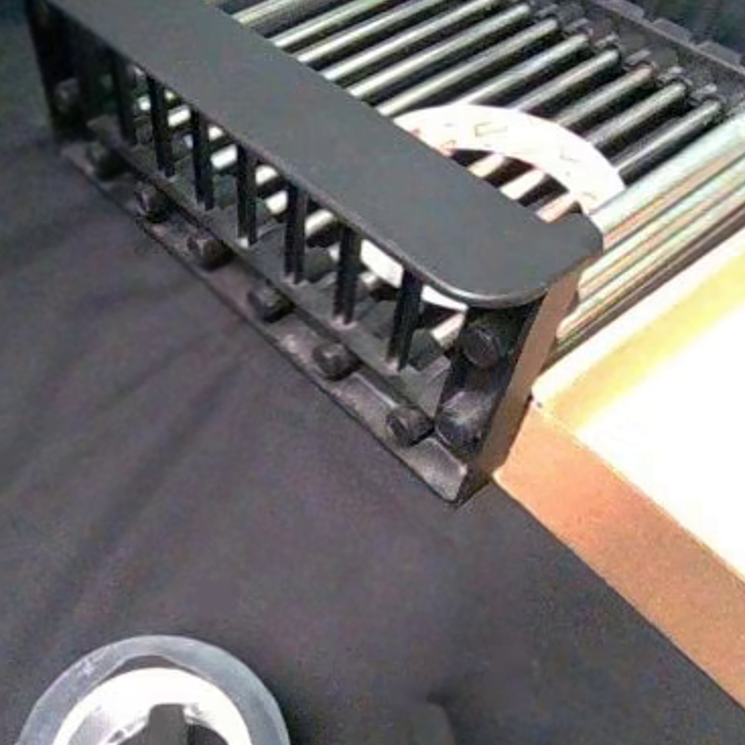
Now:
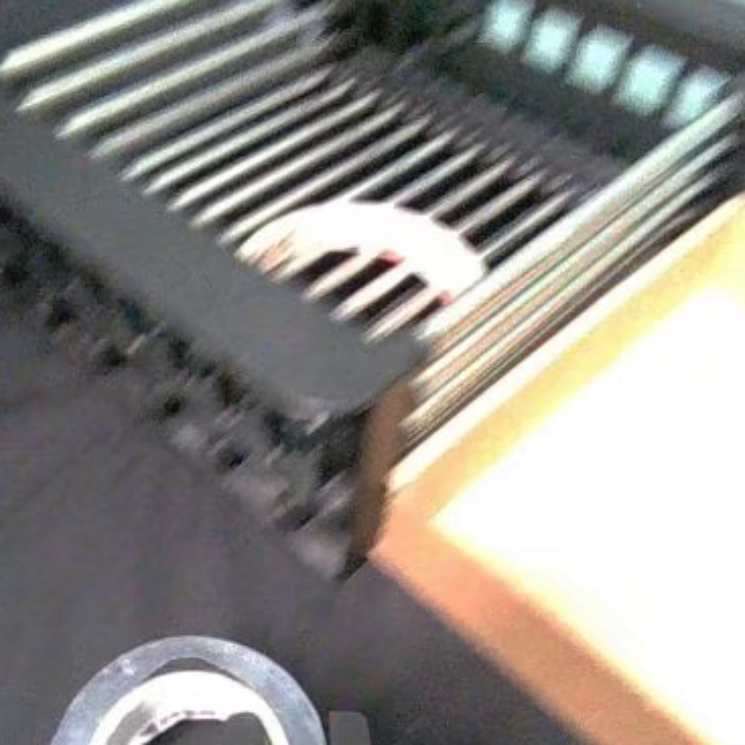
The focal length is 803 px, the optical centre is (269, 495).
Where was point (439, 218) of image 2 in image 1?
[570, 126]
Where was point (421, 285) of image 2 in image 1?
[559, 190]
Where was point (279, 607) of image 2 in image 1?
[389, 528]
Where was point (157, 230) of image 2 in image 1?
[294, 95]
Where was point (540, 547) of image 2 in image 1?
[678, 483]
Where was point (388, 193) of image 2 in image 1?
[513, 98]
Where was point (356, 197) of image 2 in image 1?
[479, 100]
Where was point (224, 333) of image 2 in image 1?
[373, 207]
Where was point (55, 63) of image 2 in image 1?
out of view
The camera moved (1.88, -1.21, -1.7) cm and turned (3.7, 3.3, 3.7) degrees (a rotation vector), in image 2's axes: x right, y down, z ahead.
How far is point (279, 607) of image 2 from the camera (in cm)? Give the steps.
Same point in image 1: (389, 528)
Lens distortion: small
Corrected for the turn = (389, 528) rotated by (-3.7, -3.3, -3.7) degrees = (346, 573)
Disparity in x = 346 − 279 = 67 px
Pixels from centre = 346 − 269 = 77 px
Depth = (focal length × move right − pixels from centre × move ahead) ÷ disparity = (803 × 1.88 − 77 × (-1.7)) ÷ 67 = (1509.64 − (-130.9)) ÷ 67 = 1640.54 ÷ 67 = 24.5 cm
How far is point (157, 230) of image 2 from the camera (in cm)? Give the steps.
Same point in image 1: (294, 95)
Lens distortion: small
Corrected for the turn = (294, 95) rotated by (-3.7, -3.3, -3.7) degrees = (224, 158)
Disparity in y = 158 − 230 = -72 px
Pixels from centre = 158 − 495 = -337 px
Depth = (focal length × move down − pixels from centre × move ahead) ÷ disparity = (803 × (-1.21) − (-337) × (-1.7)) ÷ (-72) = (-971.63 − 572.9) ÷ (-72) = -1544.53 ÷ (-72) = 21.5 cm
